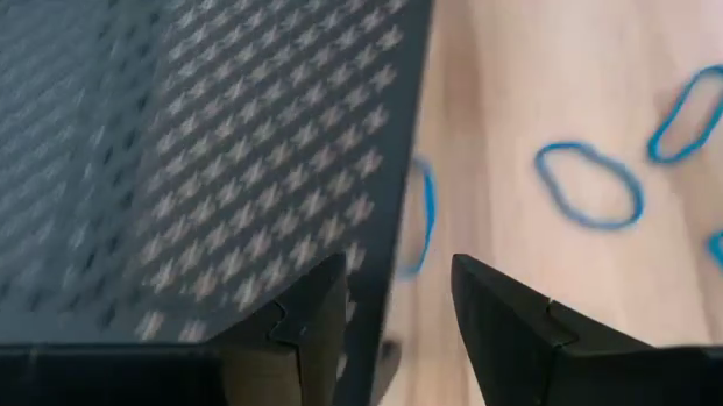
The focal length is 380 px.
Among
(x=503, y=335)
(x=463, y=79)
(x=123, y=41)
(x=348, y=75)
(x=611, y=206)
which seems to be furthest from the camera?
(x=463, y=79)

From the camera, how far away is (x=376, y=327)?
110 millimetres

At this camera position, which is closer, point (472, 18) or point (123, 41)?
point (123, 41)

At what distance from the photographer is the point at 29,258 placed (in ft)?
0.455

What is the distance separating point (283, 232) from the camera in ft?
0.404

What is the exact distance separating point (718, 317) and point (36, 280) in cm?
32.9

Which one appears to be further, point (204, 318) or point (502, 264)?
point (502, 264)

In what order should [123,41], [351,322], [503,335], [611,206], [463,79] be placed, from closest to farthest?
[503,335], [351,322], [123,41], [611,206], [463,79]

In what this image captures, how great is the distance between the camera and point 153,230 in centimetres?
13.3

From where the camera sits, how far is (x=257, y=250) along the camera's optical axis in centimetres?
12.3

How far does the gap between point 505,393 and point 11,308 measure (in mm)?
165

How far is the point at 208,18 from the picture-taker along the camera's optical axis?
0.503 ft

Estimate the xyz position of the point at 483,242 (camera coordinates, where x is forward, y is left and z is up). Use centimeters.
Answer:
(24.3, -7.9, -2.6)

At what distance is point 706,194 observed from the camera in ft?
0.738

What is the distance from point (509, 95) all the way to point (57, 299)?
0.273 m

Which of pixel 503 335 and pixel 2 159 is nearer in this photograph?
pixel 503 335

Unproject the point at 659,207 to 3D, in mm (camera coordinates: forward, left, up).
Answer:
(228, -184, -3)

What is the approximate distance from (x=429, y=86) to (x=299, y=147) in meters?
0.178

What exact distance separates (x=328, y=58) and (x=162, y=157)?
0.234 feet

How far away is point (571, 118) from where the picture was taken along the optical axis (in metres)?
0.253

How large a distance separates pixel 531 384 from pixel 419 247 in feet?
0.608

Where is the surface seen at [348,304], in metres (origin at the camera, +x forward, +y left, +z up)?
(0.113, 0.004, -0.030)

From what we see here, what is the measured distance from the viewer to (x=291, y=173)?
0.421 ft
